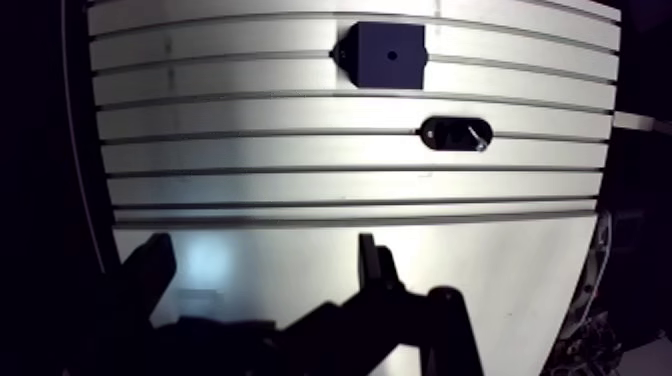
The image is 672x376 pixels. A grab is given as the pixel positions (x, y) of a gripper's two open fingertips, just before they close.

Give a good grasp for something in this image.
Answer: [[444, 154], [450, 114]]

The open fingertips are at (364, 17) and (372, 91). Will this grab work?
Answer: Yes

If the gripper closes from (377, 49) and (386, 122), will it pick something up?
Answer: No

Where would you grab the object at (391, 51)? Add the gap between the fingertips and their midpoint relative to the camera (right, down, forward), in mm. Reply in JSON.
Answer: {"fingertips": [[378, 92], [380, 17]], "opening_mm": 90, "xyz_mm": [54, -165, 417]}

